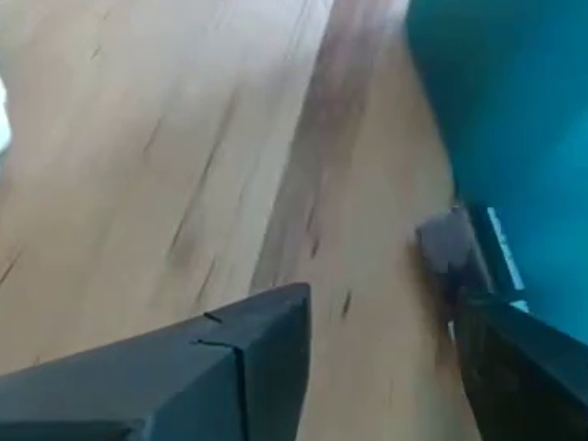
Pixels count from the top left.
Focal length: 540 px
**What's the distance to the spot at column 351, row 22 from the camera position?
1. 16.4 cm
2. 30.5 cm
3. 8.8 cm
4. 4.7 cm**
1.

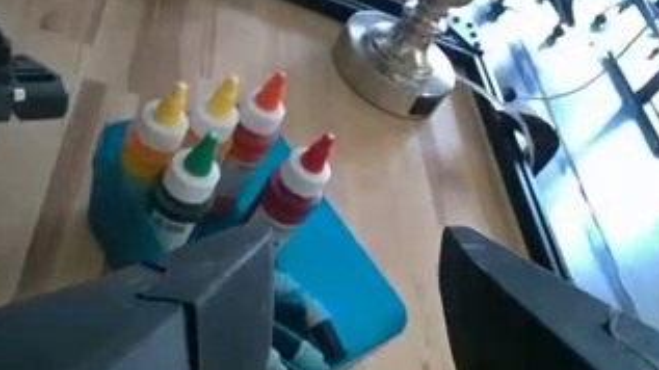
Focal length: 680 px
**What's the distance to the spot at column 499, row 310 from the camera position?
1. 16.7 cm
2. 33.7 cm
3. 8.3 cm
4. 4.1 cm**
3.

